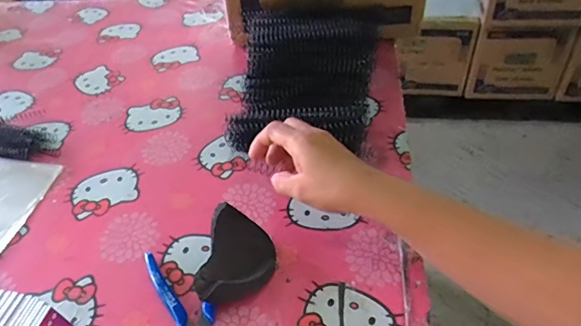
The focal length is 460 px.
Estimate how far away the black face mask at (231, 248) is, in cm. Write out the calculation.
Edge pixels: (244, 214), (216, 308)
True size ≈ 9.3 cm
Size in the image = √((244 − 216)² + (308 − 214)²) = 98 px
Depth = focal length × true size ÷ size in the image = 460 × 9.3 ÷ 98 = 43.7 cm
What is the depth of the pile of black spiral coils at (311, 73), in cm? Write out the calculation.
Edge pixels: (226, 125), (366, 125)
True size ≈ 19.1 cm
Size in the image = 366 − 226 = 140 px
Depth = focal length × true size ÷ size in the image = 460 × 19.1 ÷ 140 = 62.8 cm
